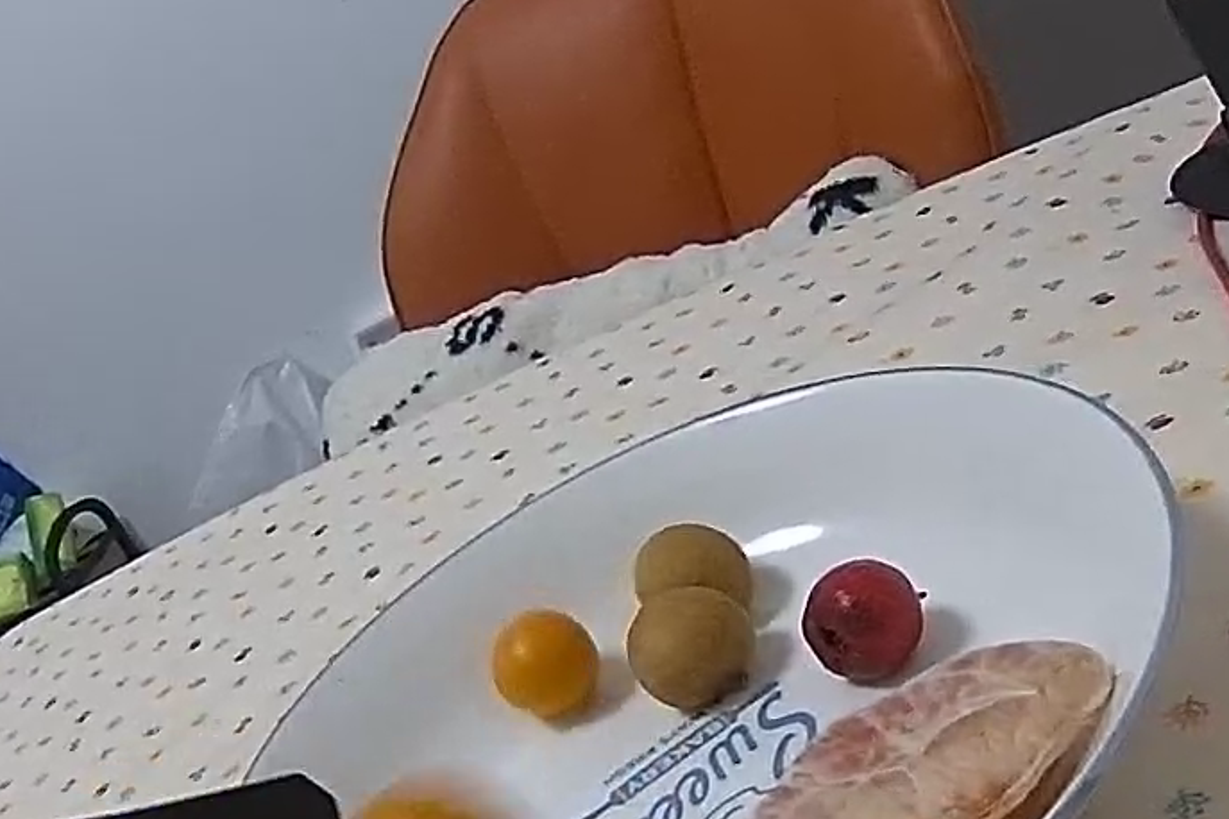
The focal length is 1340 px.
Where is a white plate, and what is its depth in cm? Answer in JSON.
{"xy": [1029, 514], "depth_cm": 26.8}
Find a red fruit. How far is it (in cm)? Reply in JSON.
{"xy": [861, 610], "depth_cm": 26.6}
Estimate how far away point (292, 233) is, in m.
1.777
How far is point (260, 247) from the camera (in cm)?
178.2
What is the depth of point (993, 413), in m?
0.286
